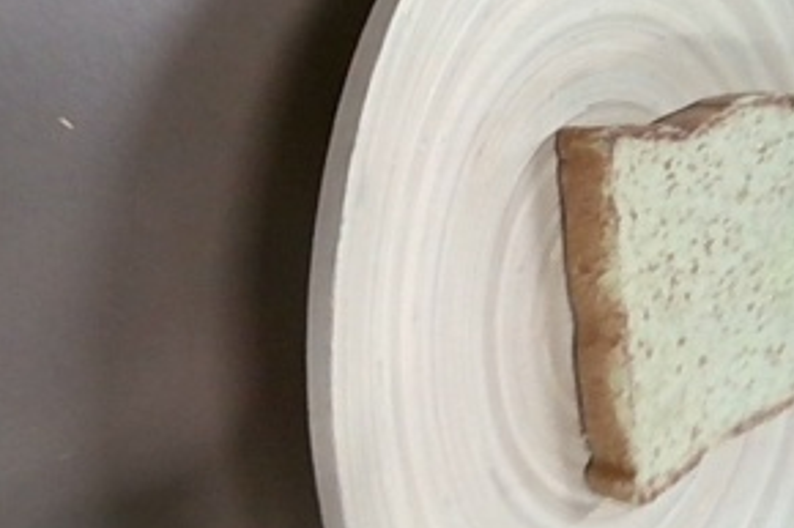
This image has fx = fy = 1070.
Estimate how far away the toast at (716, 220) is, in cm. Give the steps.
Actual size ≈ 11.2 cm
Edges: (705, 100), (736, 432)
Size in pixels = √((736 − 705)² + (432 − 100)²) = 333 px
Depth = focal length × actual size / size in pixels = 1070 × 11.2 / 333 = 36.0 cm
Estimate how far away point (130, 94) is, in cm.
23.3
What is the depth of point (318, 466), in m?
0.228
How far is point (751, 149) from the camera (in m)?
0.347
